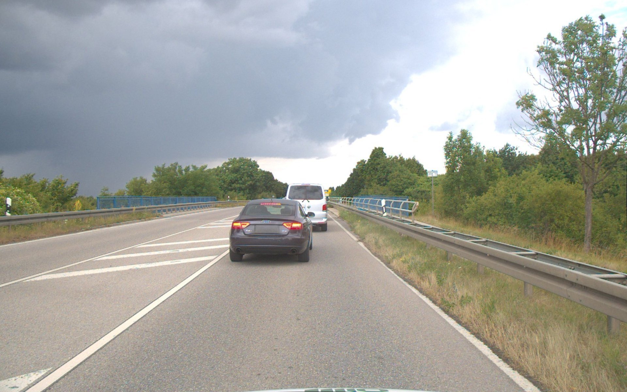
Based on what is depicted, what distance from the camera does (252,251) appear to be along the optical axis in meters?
11.3

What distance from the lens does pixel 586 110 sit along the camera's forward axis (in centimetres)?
1507

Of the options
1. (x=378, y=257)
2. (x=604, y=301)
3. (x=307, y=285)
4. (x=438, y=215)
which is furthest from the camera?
(x=438, y=215)

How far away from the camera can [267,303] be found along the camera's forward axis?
728cm

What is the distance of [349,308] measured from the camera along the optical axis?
6962mm

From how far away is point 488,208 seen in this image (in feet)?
77.1

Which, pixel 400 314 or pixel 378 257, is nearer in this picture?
pixel 400 314

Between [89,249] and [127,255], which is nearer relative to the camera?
[127,255]

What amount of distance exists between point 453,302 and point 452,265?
2.36m

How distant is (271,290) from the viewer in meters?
8.33

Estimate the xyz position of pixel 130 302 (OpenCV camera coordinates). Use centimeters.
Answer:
(-262, 146, 731)

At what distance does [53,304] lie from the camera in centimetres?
731

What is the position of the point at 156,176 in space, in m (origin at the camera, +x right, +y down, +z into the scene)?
(-18.56, -1.76, 60.25)

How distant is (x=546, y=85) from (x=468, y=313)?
434 inches

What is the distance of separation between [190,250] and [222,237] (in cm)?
437

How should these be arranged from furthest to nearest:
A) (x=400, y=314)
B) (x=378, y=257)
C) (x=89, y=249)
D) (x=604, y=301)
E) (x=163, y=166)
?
1. (x=163, y=166)
2. (x=89, y=249)
3. (x=378, y=257)
4. (x=400, y=314)
5. (x=604, y=301)

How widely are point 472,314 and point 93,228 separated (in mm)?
19673

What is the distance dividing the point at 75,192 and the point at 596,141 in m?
26.0

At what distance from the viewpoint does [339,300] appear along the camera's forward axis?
7.54 m

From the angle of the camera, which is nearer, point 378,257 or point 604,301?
point 604,301

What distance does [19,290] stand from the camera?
8294 mm

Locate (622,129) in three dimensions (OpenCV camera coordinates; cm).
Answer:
(752, -150, 1304)

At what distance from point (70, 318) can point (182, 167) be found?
59093mm
